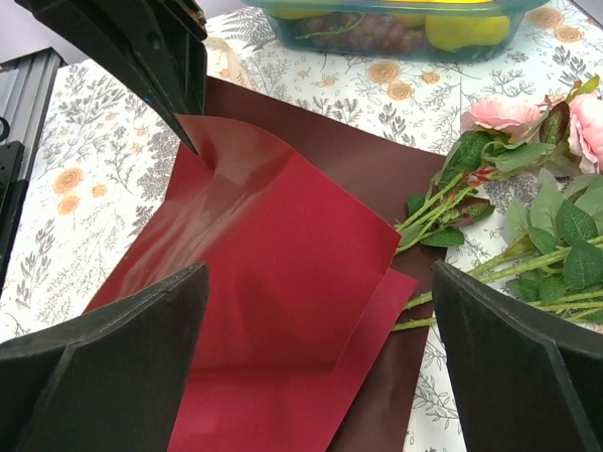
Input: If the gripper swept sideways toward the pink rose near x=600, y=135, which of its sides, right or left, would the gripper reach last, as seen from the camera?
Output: right
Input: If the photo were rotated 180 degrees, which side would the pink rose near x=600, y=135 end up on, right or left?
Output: left
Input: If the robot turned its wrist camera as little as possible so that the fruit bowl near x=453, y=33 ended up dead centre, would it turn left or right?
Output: right
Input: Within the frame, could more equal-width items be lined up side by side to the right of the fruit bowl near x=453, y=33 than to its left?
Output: no
